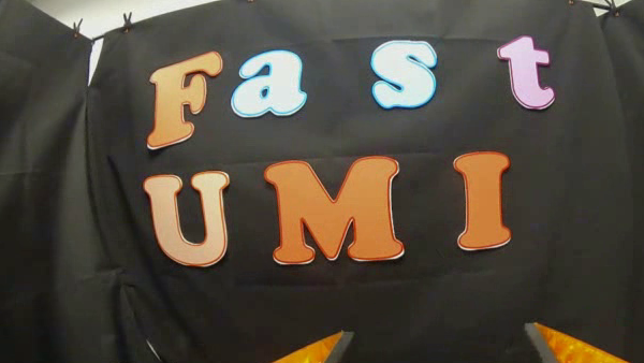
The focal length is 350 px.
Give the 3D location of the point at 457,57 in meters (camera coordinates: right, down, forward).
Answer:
(0.397, -0.452, 0.955)

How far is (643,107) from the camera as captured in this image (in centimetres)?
79.7

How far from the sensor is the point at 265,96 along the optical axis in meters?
0.991

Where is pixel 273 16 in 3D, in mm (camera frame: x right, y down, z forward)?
(-206, -608, 1017)

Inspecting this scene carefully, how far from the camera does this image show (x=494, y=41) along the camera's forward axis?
3.119ft

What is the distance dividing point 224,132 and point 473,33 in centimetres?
85.9

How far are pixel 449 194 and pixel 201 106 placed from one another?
2.631 ft

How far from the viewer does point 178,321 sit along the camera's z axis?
1028 millimetres

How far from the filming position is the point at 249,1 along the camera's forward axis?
103.0 centimetres

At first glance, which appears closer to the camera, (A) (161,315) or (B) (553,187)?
(B) (553,187)

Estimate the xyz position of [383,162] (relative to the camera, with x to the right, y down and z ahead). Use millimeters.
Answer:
(169, -60, 945)

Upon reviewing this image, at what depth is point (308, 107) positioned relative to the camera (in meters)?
0.981

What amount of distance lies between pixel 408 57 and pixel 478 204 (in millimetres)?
552

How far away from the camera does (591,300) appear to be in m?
0.818

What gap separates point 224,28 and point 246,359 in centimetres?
121.9

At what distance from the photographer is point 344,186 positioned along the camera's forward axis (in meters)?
0.952

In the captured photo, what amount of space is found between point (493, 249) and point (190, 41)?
4.108 ft

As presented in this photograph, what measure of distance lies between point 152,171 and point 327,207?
1.917ft

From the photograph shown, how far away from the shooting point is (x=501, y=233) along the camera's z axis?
896 millimetres
